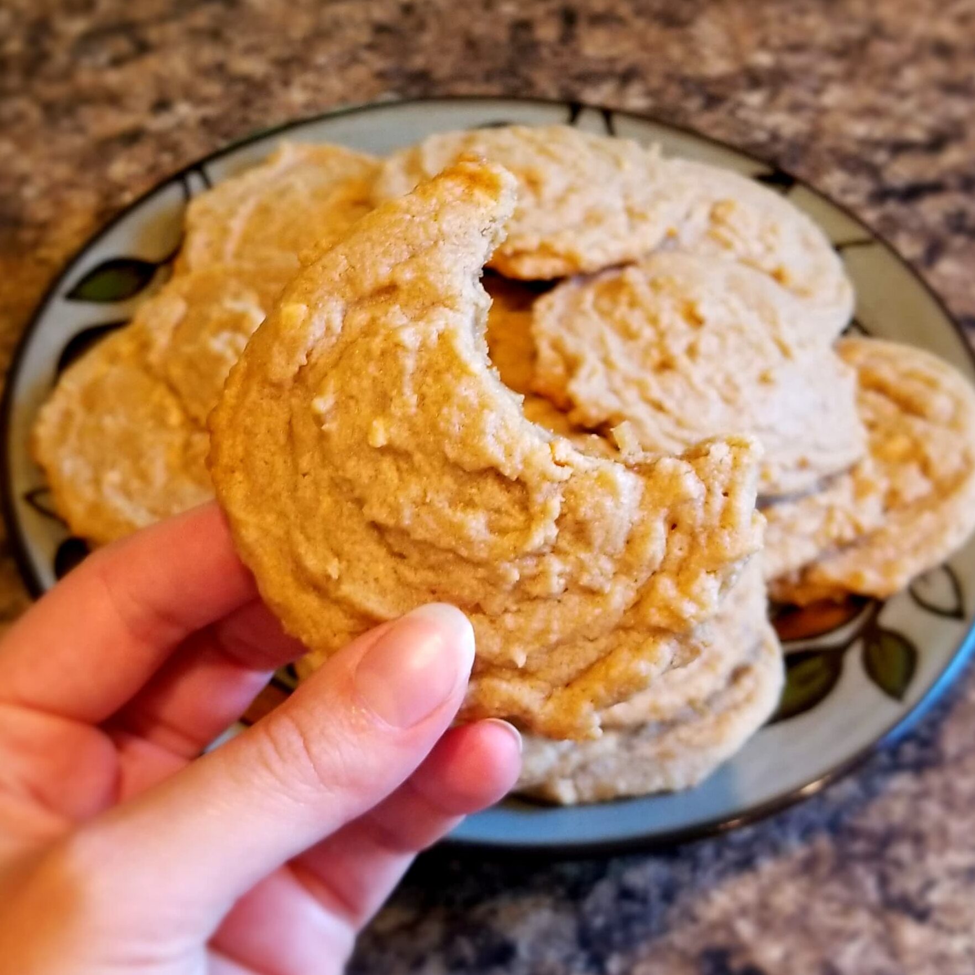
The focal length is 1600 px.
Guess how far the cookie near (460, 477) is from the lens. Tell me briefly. The range from the camera to the cookie near (460, 477) is 9.1 inches.
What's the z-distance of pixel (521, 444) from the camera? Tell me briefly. Pixel (521, 444) appears at a camera distance of 9.1 inches.
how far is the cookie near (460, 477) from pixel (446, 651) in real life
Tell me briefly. The estimated distance from the cookie near (460, 477) to pixel (446, 651) is 1.0 inches.
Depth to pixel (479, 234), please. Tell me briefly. From where the picture was taken, pixel (479, 234) is about 9.5 inches away.
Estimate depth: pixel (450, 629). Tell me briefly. Pixel (450, 629) lies at roughly 8.9 inches from the camera.
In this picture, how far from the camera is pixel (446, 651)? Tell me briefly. Looking through the camera, pixel (446, 651) is about 8.8 inches away.
